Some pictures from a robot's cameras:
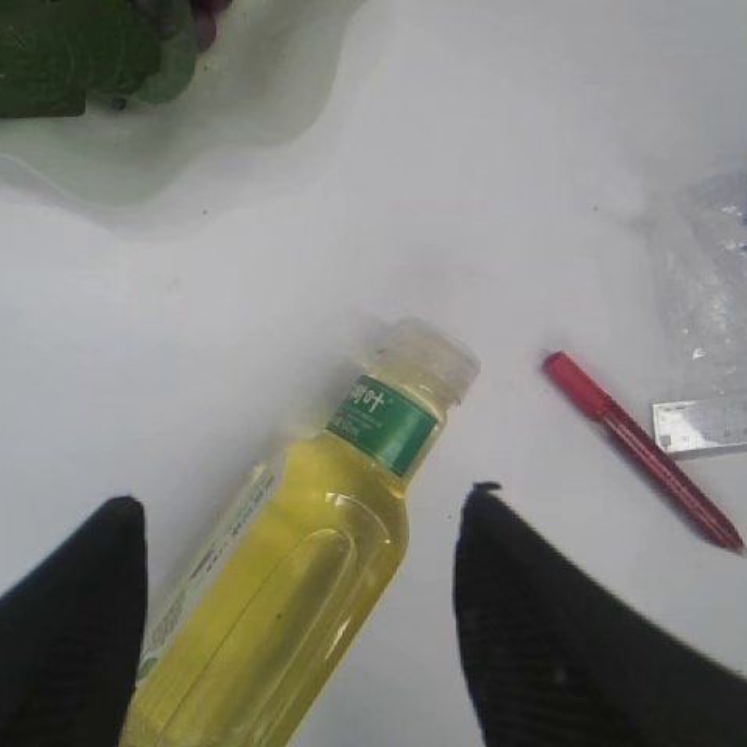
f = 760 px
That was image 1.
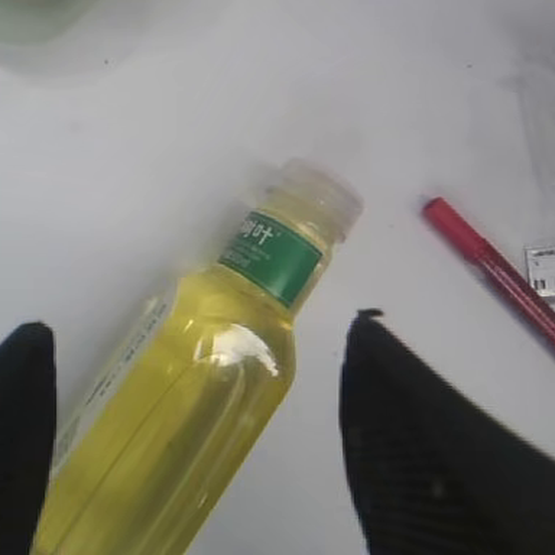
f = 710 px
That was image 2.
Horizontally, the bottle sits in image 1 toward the left.
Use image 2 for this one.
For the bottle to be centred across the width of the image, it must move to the right.
